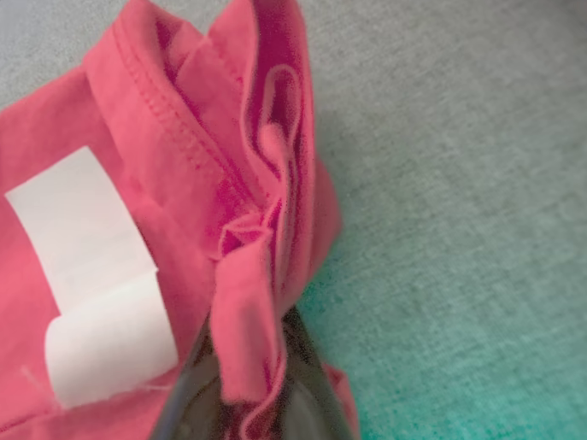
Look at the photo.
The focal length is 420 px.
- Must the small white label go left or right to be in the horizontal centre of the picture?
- right
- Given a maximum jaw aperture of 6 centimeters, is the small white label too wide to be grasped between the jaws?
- no
